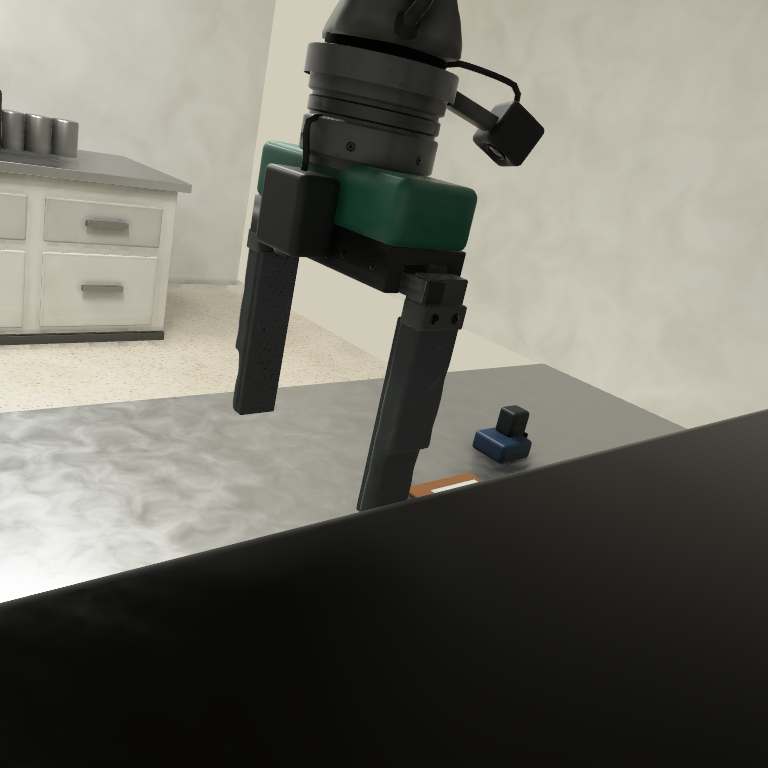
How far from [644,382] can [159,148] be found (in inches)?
149.07

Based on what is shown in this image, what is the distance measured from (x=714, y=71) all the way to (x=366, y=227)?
4.945m

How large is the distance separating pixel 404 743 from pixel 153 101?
17.761 feet

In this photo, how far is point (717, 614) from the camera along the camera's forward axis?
20.4cm

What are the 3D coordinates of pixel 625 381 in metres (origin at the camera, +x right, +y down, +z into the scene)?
(1.701, -0.018, 4.992)

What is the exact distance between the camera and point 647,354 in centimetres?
485.6

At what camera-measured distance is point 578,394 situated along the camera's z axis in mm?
1883

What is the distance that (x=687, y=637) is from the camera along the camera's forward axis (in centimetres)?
19.0

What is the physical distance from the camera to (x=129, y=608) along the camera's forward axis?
0.157 metres

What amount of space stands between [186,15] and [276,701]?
5.502 metres

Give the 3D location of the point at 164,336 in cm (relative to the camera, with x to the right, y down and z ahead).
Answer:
(-133.6, -28.9, 431.3)

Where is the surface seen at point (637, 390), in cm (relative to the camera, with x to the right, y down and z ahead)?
(176.4, 4.5, 493.0)

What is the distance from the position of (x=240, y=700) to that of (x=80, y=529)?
0.840 metres

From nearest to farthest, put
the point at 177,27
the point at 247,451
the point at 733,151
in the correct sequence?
1. the point at 247,451
2. the point at 733,151
3. the point at 177,27

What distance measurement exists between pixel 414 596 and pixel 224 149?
5.629 metres

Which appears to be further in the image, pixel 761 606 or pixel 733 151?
pixel 733 151

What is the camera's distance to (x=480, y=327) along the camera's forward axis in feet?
19.485

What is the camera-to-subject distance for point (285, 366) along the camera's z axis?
4.255 meters

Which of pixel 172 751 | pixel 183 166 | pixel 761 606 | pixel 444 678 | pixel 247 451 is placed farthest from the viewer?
pixel 183 166

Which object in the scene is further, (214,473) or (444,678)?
(214,473)

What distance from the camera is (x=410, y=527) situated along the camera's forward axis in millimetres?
214

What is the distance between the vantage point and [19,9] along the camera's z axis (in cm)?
420.5

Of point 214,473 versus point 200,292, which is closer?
point 214,473
